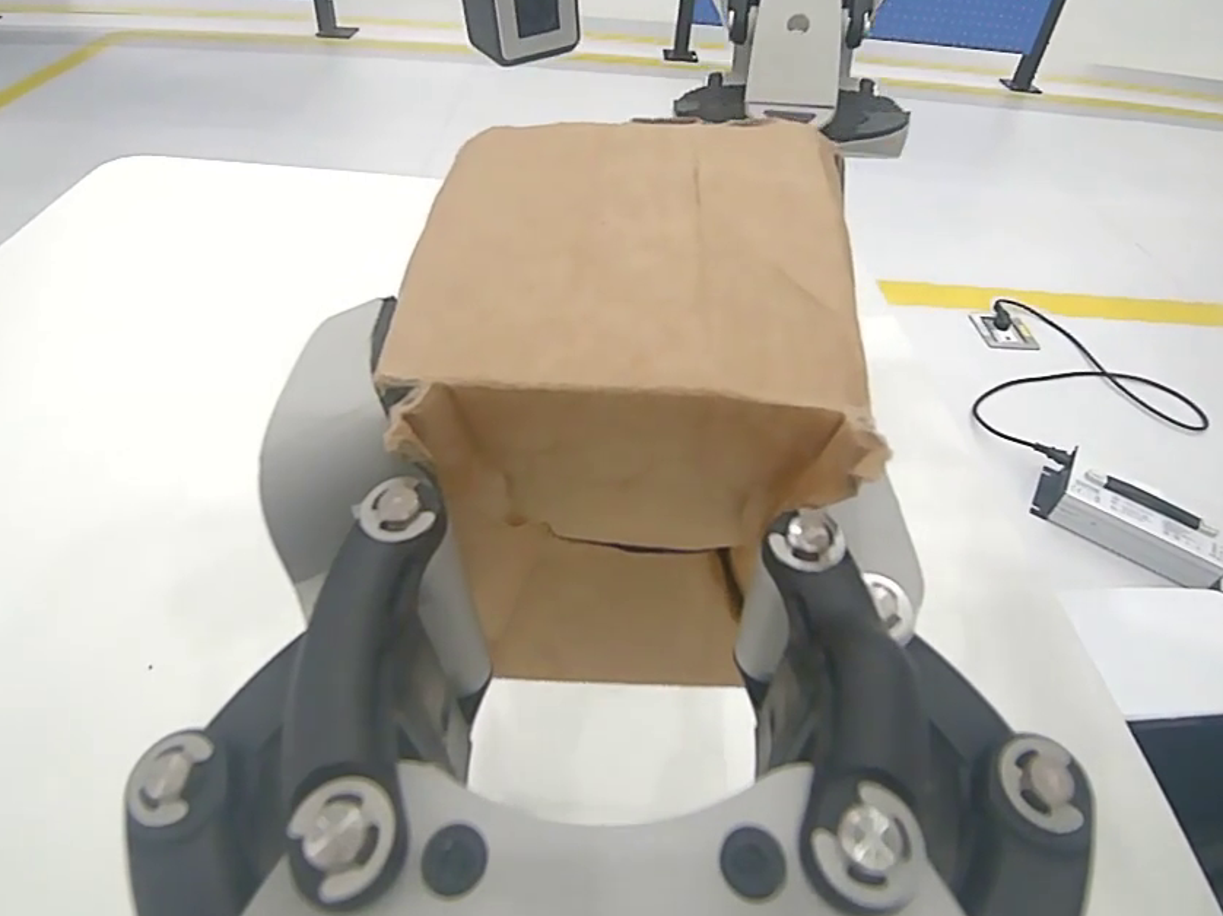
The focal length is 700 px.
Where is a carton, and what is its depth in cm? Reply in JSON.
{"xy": [634, 286], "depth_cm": 10.7}
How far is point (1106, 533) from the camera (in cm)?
107.2
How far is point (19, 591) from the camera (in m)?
0.260
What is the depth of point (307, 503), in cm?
9.9
